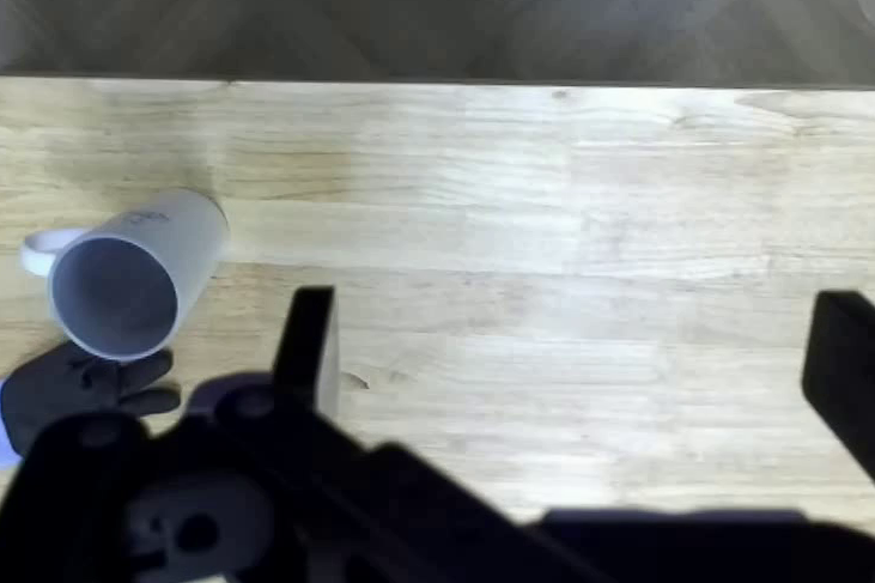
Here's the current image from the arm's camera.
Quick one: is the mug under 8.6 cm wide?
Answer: no
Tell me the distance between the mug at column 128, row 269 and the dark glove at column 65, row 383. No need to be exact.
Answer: 13 cm
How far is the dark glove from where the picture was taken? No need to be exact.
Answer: 69 cm
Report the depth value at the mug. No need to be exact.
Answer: 63 cm
